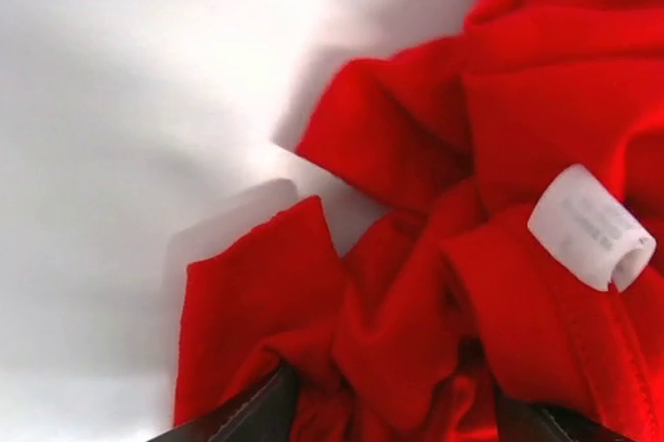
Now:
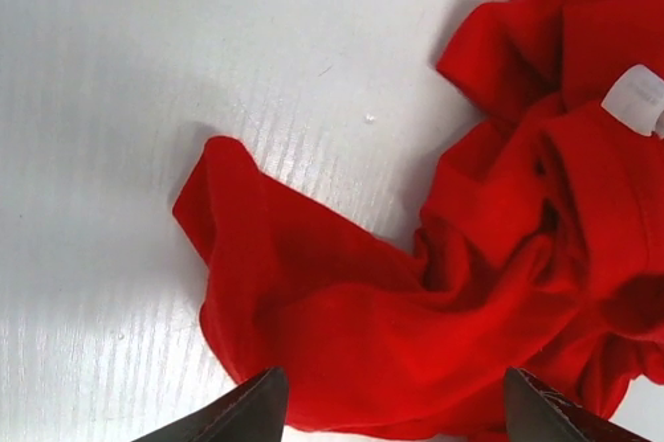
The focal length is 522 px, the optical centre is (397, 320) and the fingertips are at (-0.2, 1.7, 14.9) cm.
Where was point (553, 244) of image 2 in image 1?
[476, 387]
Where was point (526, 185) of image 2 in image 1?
[441, 315]
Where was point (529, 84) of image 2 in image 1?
[439, 159]
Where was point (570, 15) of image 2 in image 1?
[473, 88]
